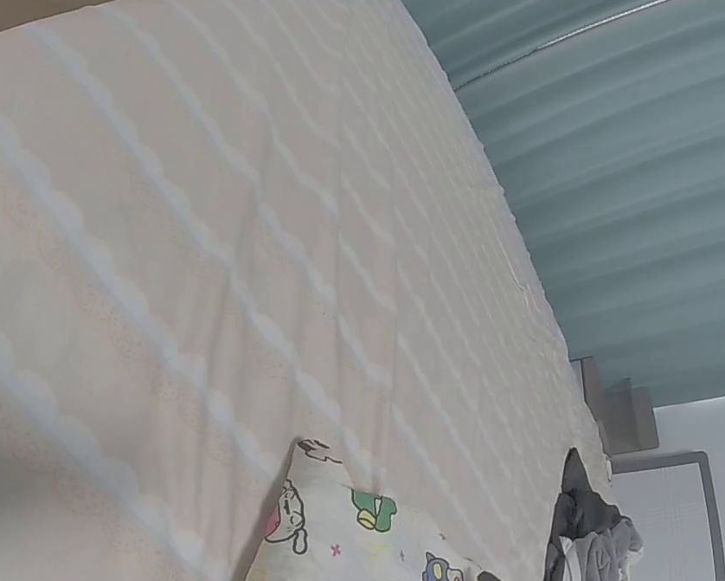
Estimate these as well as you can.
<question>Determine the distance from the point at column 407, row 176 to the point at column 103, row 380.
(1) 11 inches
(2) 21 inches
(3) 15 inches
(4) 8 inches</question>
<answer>(2) 21 inches</answer>
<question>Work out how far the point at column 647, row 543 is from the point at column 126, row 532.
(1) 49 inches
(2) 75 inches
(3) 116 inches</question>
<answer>(2) 75 inches</answer>
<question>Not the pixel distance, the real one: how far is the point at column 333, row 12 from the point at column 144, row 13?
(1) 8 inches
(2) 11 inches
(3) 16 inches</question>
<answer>(3) 16 inches</answer>
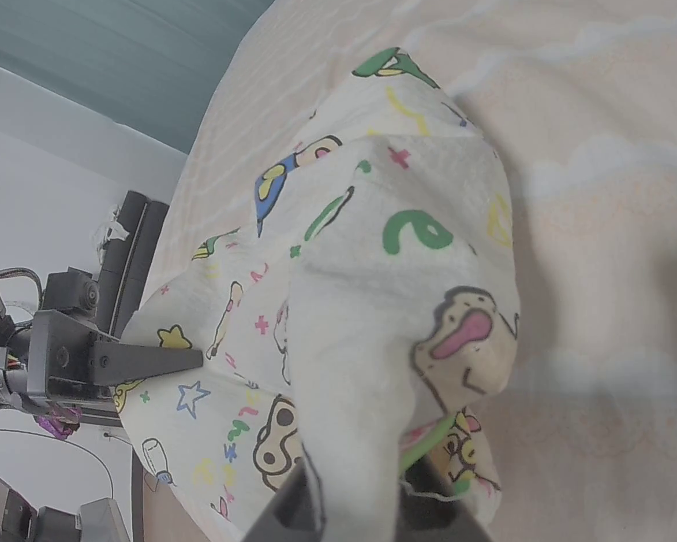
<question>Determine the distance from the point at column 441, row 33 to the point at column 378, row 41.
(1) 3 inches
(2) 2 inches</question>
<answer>(1) 3 inches</answer>
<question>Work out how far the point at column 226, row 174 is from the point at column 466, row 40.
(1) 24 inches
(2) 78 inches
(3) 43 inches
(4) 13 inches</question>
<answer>(4) 13 inches</answer>
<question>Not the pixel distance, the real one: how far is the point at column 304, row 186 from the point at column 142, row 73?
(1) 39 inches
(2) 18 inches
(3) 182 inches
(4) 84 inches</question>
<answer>(4) 84 inches</answer>
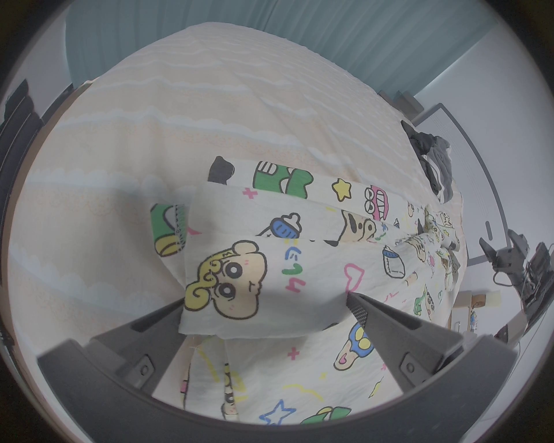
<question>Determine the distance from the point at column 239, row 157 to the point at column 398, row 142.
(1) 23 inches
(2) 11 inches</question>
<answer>(1) 23 inches</answer>
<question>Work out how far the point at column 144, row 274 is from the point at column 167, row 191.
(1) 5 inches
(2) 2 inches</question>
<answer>(2) 2 inches</answer>
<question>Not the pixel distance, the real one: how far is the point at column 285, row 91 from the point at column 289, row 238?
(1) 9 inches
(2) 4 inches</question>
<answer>(1) 9 inches</answer>
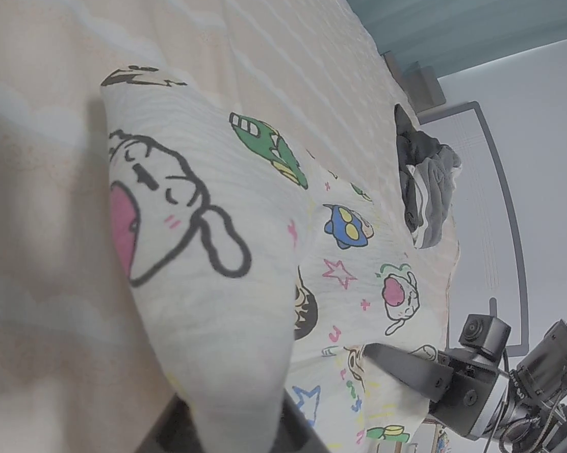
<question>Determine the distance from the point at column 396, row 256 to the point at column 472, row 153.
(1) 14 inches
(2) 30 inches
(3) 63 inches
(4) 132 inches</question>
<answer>(3) 63 inches</answer>
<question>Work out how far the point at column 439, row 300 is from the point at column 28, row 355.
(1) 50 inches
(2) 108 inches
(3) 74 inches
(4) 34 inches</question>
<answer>(1) 50 inches</answer>
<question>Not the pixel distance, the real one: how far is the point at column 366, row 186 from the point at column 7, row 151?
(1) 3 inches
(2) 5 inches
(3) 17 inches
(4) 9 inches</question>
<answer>(3) 17 inches</answer>
